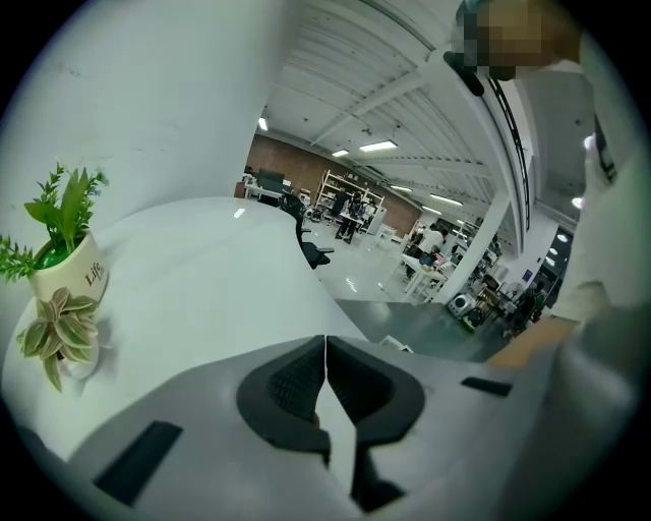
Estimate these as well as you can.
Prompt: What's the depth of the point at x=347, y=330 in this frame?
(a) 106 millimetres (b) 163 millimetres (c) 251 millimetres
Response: (c) 251 millimetres

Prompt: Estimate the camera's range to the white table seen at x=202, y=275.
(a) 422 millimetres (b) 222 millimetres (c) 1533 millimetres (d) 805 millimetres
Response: (b) 222 millimetres

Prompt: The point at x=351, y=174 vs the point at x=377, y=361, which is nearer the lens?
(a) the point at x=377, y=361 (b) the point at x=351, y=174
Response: (a) the point at x=377, y=361

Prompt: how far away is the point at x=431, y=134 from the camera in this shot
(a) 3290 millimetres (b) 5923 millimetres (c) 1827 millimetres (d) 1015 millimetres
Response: (c) 1827 millimetres

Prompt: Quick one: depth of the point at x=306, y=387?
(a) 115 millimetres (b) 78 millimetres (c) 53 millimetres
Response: (b) 78 millimetres

